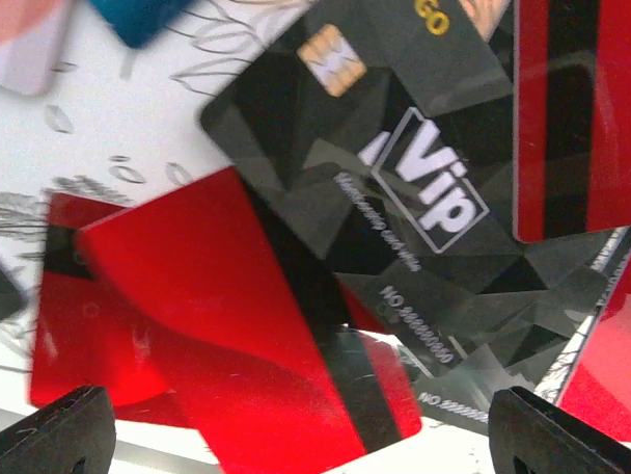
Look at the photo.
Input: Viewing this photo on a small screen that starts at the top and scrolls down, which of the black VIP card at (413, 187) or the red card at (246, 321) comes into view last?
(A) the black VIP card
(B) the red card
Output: (B) the red card
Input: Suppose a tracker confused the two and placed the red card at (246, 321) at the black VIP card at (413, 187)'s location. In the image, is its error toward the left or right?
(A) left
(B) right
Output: (B) right
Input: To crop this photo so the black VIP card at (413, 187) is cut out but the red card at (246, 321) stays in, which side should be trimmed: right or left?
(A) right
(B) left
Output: (A) right
